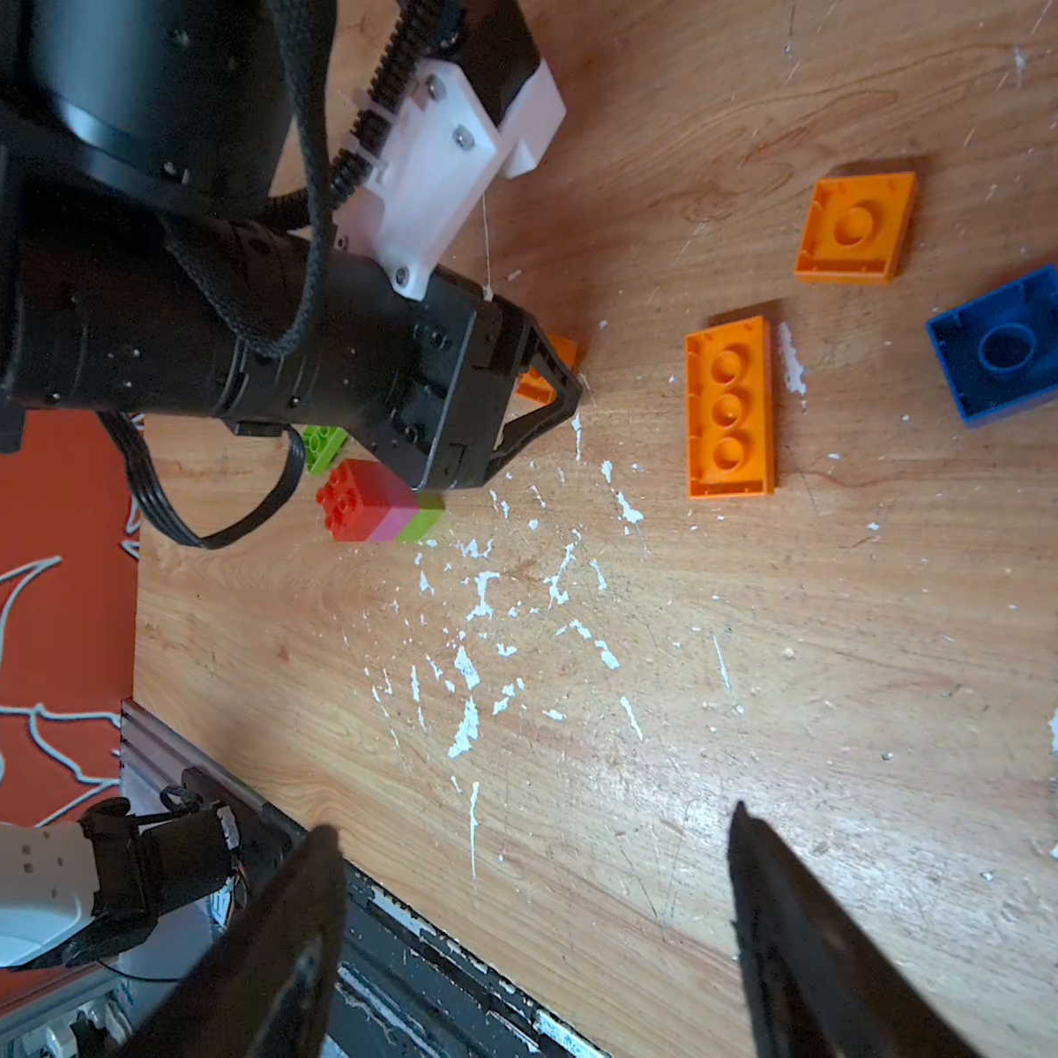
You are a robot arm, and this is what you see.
Moving the small orange brick at (x=863, y=207) toward the lime green lego brick at (x=428, y=516): is that a move to the left or to the right in this view? Left
Is the small orange brick at (x=863, y=207) slimmer than 0.02 metres? True or false? False
Assuming the lime green lego brick at (x=428, y=516) stays put, should the small orange brick at (x=863, y=207) be carried down or up in the picture to reach it? Down
